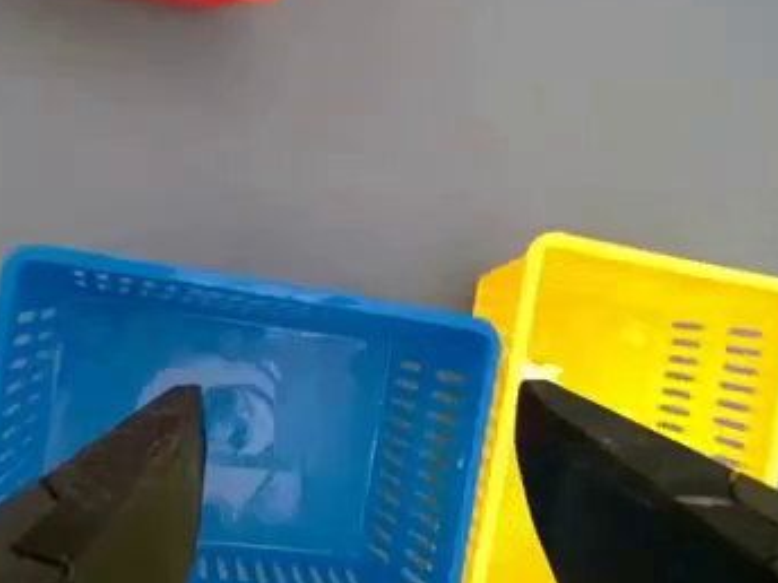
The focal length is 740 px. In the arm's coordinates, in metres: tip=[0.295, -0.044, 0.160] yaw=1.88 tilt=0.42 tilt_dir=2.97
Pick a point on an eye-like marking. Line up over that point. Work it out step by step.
Eye-like marking: pixel (231, 423)
Spot straight below the gripper: (226, 355)
Gap right in the picture ≈ 0.003 m
Gap up in the picture ≈ -0.025 m
Picture right, in the arm's axes = (cos(yaw), sin(yaw)) = (cos(1.88), sin(1.88)) = (-0.304, 0.953)
Picture up, in the arm's axes = (-sin(yaw), cos(yaw)) = (-0.953, -0.304)
Move = gap right * picture right + gap up * picture up = 0.003 * (-0.304, 0.953) + (-0.025) * (-0.953, -0.304) = (0.023, 0.010) m
Goal = tip + move = (0.295, -0.044) + (0.023, 0.010) = (0.318, -0.034) m
Length of the move = sqrt(0.023^2 + 0.010^2) = 0.025 m
Lined up already (within 0.02 m)? 0.025 >= 0.02, so no
